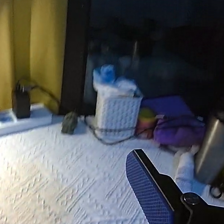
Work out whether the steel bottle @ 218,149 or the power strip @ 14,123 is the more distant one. power strip
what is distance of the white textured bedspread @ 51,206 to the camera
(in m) 0.35
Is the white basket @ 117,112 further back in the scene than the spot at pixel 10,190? Yes
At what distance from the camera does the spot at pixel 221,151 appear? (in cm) 40
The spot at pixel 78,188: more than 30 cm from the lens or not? Yes
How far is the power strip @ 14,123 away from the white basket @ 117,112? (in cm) 24
